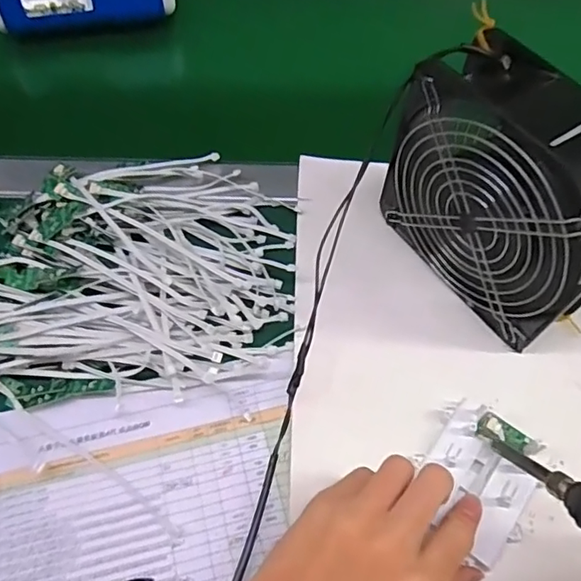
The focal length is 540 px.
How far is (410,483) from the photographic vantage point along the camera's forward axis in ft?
0.926

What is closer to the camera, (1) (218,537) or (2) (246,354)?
(1) (218,537)

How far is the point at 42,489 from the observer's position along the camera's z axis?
12.66 inches

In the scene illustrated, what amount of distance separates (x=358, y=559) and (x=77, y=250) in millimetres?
277

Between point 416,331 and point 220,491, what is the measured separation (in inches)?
6.51

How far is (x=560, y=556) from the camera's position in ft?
1.057

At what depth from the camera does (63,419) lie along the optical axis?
34.7cm

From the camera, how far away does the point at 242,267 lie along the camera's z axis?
39.6 cm

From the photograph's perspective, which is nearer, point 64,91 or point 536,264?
point 536,264

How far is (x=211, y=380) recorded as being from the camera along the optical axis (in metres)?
0.357

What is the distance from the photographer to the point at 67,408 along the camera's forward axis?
34.9 centimetres

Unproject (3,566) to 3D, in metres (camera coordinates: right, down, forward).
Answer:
(-0.163, 0.157, 0.301)

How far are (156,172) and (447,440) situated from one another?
0.296 metres

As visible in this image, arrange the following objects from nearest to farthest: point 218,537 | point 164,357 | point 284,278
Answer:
point 218,537, point 164,357, point 284,278

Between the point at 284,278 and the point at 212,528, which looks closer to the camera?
the point at 212,528

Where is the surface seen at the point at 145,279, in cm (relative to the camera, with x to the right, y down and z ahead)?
(-10.1, -0.8, 37.4)

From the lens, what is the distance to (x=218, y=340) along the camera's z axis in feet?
1.211

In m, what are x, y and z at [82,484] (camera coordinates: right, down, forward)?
(-0.127, 0.118, 0.325)

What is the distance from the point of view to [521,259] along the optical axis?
12.93 inches

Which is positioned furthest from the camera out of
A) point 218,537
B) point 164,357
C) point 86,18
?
point 86,18

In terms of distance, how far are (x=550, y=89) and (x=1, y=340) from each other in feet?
1.171

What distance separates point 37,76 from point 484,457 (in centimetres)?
53.5

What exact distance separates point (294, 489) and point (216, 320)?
12.2cm
